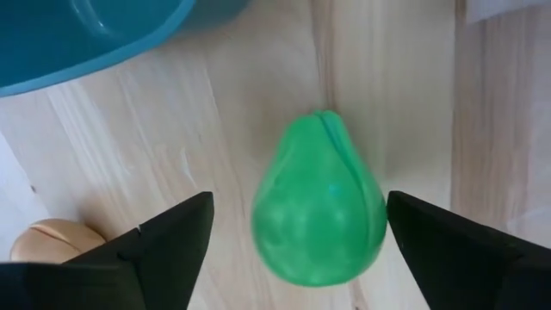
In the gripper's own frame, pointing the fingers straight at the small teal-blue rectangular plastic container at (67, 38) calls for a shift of 9.1 centimeters left and 6.3 centimeters up.
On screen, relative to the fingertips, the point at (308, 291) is lower.
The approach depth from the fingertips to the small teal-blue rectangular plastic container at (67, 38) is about 1.9 centimeters.
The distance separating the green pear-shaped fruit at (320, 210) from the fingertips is 1.6 centimeters.
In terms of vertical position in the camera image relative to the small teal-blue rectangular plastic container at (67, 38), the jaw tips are further down.
